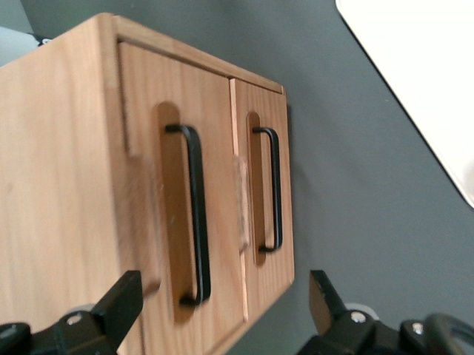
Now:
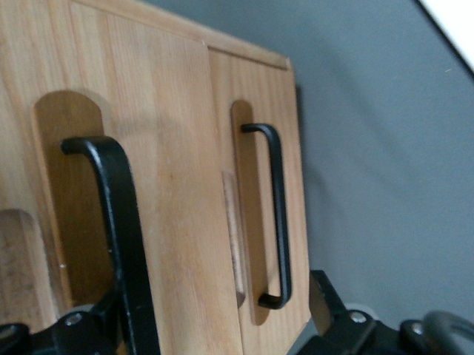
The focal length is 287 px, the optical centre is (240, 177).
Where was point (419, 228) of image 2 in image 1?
[370, 208]
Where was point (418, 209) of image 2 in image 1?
[369, 194]
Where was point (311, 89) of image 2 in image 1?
[297, 109]
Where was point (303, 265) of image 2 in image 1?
[289, 234]
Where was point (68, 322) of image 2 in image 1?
on the gripper
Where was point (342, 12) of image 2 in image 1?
[319, 57]
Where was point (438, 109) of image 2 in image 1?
[380, 125]
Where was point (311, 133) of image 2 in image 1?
[296, 140]
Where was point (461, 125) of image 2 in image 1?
[395, 136]
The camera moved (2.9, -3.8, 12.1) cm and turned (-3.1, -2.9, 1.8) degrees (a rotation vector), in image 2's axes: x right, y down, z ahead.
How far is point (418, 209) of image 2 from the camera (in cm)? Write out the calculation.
Match in image 1: (369, 194)
Lens distortion: small
Corrected for the turn = (369, 194) rotated by (3.1, 2.9, -1.8) degrees = (387, 174)
Parallax in y = 174 - 209 = -35 px
Pixels from centre = 174 - 177 = -3 px
Depth = (focal length * move down - pixels from centre * move ahead) / parallax = (287 * (-3.8) - (-3) * 12.1) / (-35) = (-1090.6 - (-36.3)) / (-35) = -1054.3 / (-35) = 30.1 cm
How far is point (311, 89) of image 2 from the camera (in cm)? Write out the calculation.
Match in image 1: (297, 109)
Lens distortion: small
Corrected for the turn = (297, 109) rotated by (3.1, 2.9, -1.8) degrees = (311, 89)
Parallax in x = 311 - 311 = 0 px, too small to triangulate
Depth by eye ~ 33.9 cm
